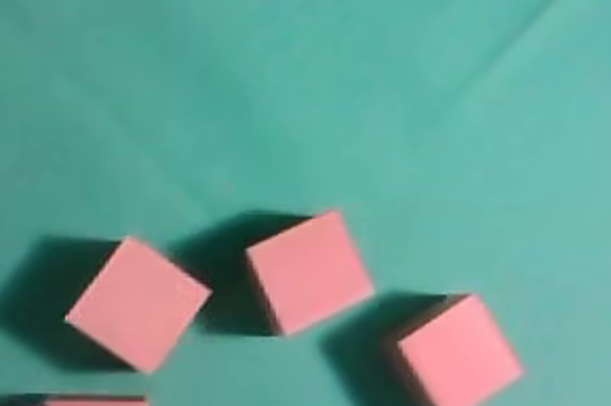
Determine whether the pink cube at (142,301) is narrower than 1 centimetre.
No.
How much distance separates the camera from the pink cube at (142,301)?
30.4 centimetres.
